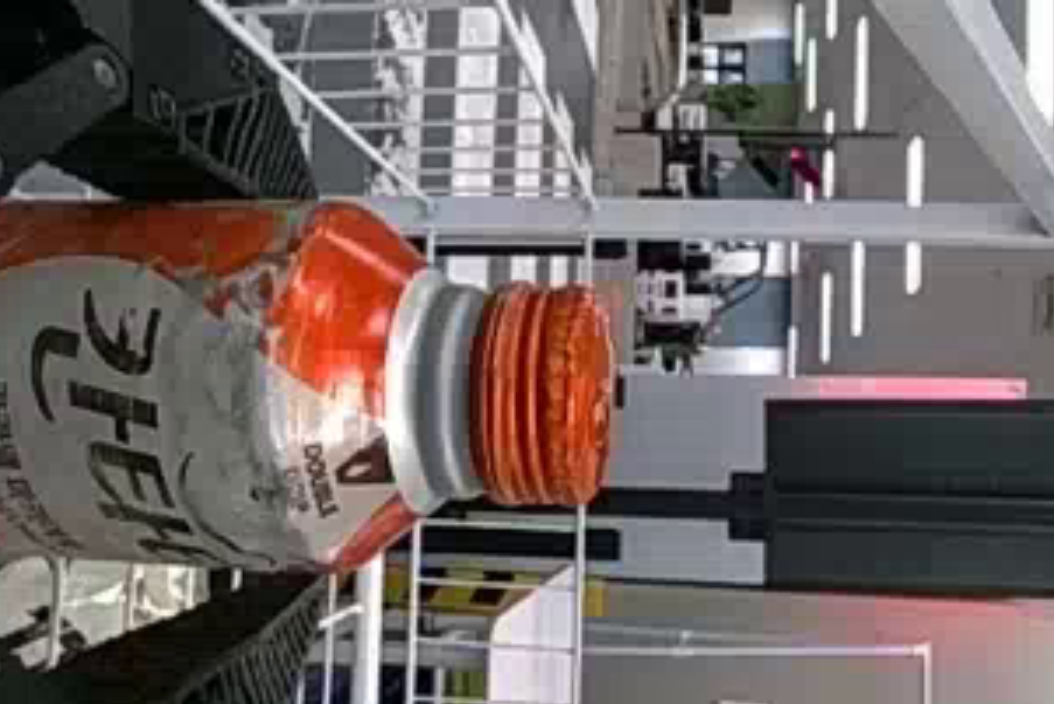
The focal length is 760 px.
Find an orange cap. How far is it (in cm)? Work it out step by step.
Position in the image: (548, 397)
Opposite edges: (541, 285), (541, 502)
Span in pixels = 502 - 285 = 217 px
Real span: about 3.6 cm
Distance from the camera = focal length * real span / span in pixels = 760 * 3.6 / 217 = 12.6 cm
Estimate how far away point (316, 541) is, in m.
0.119
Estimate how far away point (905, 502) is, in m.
1.226
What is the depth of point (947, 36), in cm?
17.3
